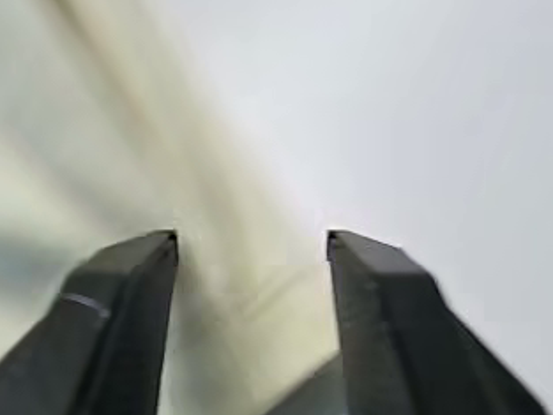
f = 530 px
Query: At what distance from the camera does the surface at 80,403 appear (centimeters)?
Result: I'd estimate 5.8 centimeters.
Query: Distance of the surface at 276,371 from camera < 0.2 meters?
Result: Yes.
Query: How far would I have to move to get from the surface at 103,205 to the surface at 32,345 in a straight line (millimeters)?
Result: About 62 millimeters apart.
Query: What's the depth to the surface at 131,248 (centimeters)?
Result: That's 8.6 centimeters.
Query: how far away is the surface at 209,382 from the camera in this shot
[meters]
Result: It's roughly 0.104 meters from the lens.
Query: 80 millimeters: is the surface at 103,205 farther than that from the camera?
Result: Yes.
